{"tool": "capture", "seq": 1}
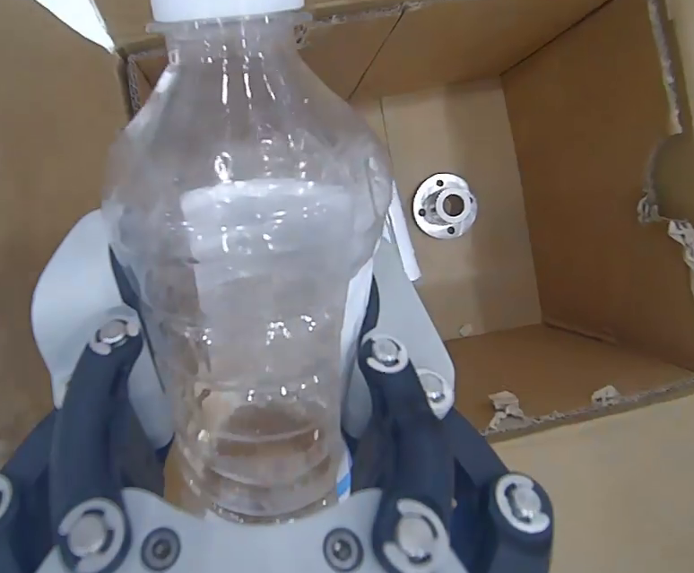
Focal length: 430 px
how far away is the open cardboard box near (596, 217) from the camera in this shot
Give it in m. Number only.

0.339

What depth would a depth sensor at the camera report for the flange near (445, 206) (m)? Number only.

0.394

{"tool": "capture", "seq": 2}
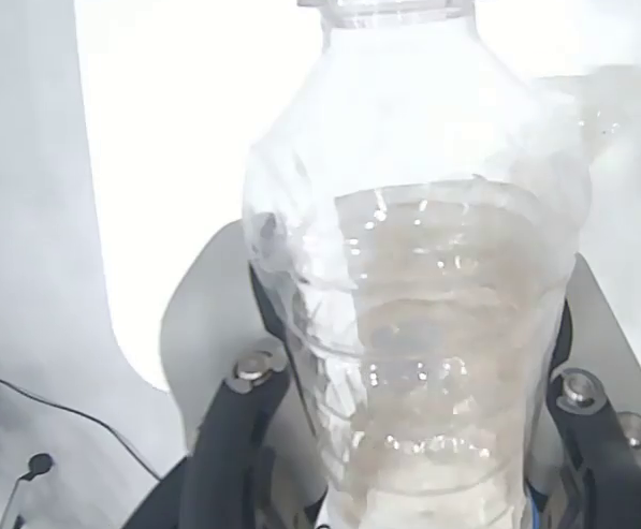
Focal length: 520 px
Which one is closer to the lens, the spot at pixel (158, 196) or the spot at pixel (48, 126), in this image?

spot at pixel (158, 196)

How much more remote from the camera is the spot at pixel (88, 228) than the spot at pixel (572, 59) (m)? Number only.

1.128

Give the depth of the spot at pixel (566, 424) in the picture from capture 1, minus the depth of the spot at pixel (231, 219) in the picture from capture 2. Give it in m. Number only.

-0.076

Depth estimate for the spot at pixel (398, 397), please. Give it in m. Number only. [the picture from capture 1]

0.089

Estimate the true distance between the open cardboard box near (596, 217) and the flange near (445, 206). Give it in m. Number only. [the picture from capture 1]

0.110

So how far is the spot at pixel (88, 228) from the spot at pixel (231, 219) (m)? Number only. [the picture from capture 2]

1.120

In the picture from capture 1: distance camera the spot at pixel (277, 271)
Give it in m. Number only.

0.090

